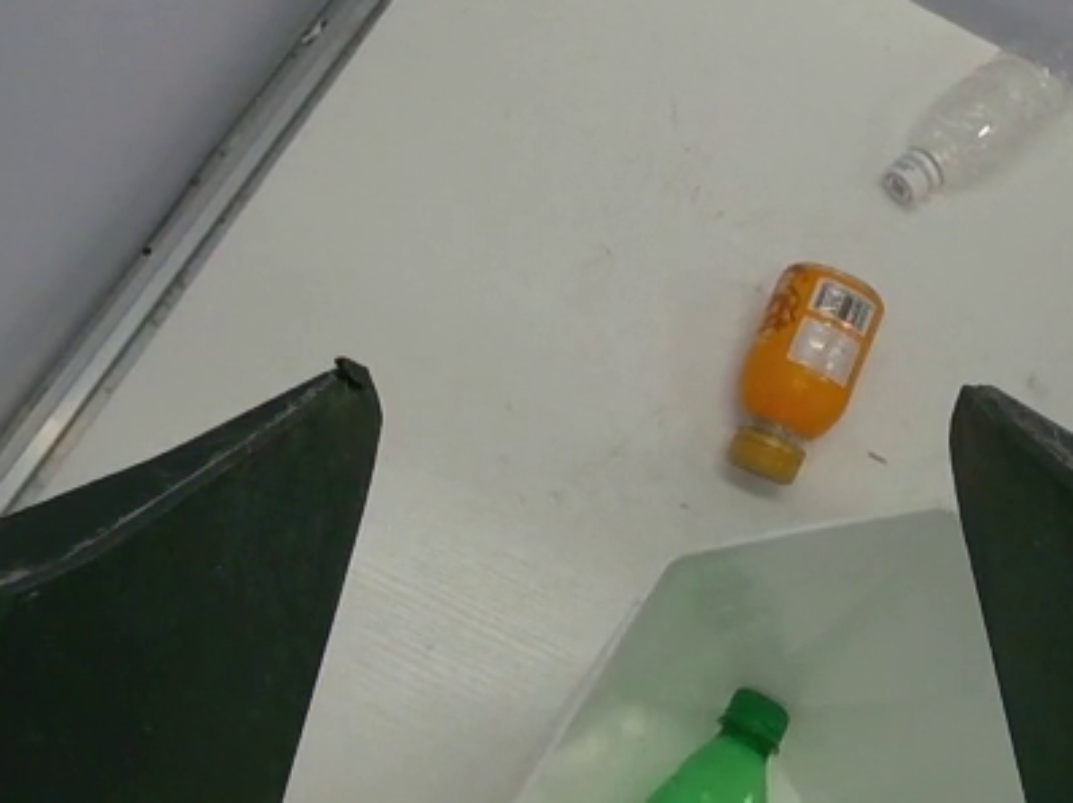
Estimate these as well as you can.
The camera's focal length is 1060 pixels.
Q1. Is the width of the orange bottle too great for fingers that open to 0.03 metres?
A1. yes

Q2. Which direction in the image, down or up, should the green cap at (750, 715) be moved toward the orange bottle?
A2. up

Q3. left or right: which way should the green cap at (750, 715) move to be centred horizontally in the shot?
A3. left

